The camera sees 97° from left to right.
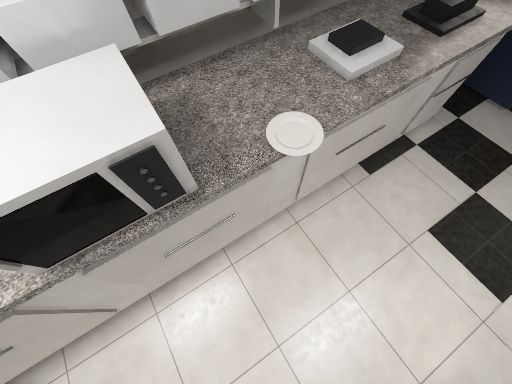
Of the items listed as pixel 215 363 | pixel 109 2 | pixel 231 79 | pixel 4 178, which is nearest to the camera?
pixel 4 178

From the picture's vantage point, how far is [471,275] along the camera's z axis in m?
1.595

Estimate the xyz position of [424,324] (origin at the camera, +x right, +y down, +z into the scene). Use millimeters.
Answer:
(1098, 863, 1471)

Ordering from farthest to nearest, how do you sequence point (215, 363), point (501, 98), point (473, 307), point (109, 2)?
point (501, 98), point (473, 307), point (215, 363), point (109, 2)

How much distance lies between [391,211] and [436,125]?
1.124 metres

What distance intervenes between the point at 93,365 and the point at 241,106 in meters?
1.826

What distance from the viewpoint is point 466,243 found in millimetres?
1691

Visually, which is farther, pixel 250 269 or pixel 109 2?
pixel 250 269

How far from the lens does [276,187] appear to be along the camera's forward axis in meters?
1.409

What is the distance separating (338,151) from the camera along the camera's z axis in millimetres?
1470

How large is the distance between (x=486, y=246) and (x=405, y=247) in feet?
1.929

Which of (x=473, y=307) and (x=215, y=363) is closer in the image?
(x=215, y=363)

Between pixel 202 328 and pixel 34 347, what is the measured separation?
0.876 m

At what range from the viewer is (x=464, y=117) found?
2252 millimetres

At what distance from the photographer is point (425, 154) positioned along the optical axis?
2.068m

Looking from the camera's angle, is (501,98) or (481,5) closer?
(481,5)

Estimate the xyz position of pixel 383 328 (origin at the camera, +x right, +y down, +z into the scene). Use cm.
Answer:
(82.9, 88.8, 146.9)

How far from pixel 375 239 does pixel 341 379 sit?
0.940 m

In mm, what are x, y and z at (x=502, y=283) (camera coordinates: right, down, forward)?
(1704, 632, 1561)

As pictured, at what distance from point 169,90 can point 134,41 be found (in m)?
0.281

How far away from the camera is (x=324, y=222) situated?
1807 mm

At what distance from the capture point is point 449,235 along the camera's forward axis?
1.722 meters

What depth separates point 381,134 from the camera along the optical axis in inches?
67.13
